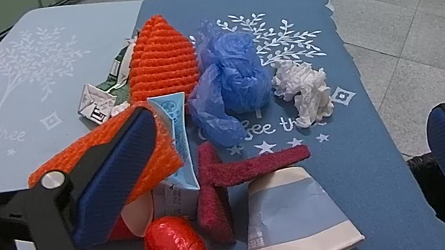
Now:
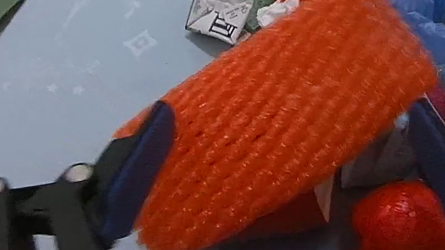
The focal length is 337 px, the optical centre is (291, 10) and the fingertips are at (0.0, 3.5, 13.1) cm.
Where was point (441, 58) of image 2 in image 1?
[227, 142]
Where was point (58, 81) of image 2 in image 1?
out of view
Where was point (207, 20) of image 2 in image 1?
[90, 109]
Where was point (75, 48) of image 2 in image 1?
[8, 121]
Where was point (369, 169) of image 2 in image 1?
[164, 208]
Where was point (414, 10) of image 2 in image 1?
[204, 111]
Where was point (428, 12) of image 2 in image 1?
[218, 111]
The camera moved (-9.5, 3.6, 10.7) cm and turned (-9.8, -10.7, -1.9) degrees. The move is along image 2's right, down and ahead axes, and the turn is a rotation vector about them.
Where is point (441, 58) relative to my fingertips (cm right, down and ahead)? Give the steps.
In image 1: (227, 142)
Lens distortion: too large to triangulate
Estimated depth: about 18.7 cm
Right of the camera: about 9.0 cm
Down from the camera: about 2.9 cm
From the fingertips = (right, down, depth) - fingertips = (9.0, 2.9, 18.7) - (0.0, 3.5, 13.1) = (9.0, -0.6, 5.6) cm
If I closed now, would that point be between the fingertips? no
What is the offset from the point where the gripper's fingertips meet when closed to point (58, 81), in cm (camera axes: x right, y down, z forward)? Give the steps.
In image 1: out of view, so can't triangulate
Estimated depth: about 21.4 cm
Right of the camera: about -18.3 cm
Down from the camera: about 5.6 cm
From the fingertips = (right, down, depth) - fingertips = (-18.3, 5.6, 21.4) - (0.0, 3.5, 13.1) = (-18.3, 2.1, 8.3) cm
If I closed now, would that point be between the fingertips? no
